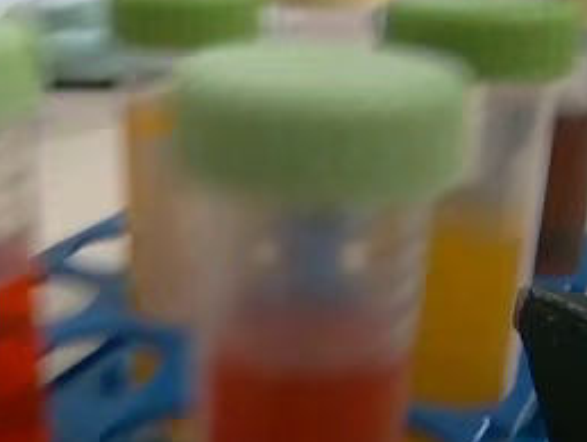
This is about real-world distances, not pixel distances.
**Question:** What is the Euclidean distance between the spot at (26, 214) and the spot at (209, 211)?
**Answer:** 2.1 inches.

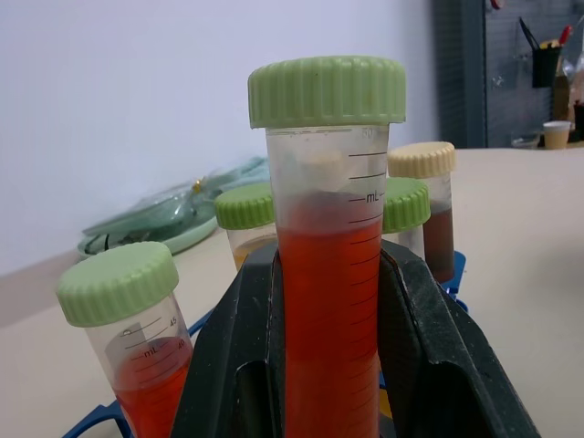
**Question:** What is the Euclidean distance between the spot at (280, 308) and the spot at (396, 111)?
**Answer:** 1.8 inches.

